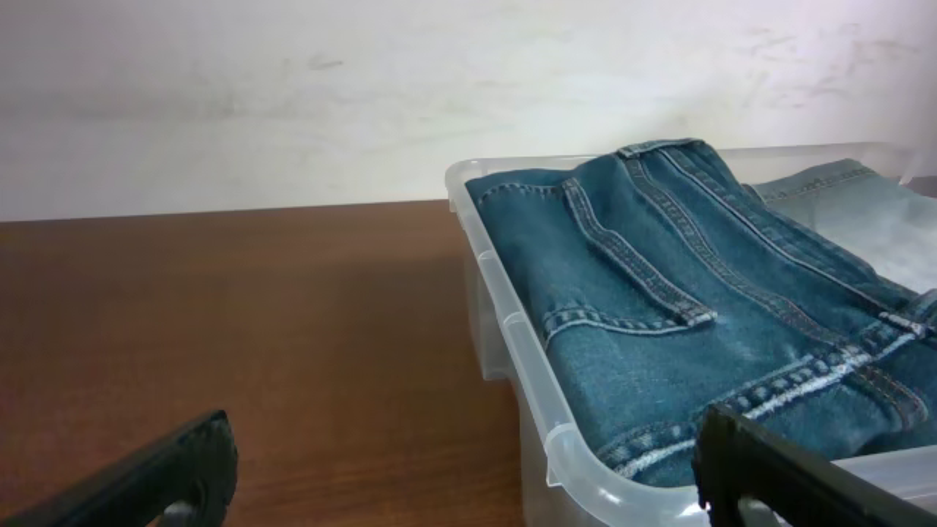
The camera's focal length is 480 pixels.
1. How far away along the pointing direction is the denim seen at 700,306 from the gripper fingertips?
11.3 cm
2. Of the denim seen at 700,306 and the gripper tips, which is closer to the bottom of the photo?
the gripper tips
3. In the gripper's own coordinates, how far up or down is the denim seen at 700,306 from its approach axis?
3.8 cm down
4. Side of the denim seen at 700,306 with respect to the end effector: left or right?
right
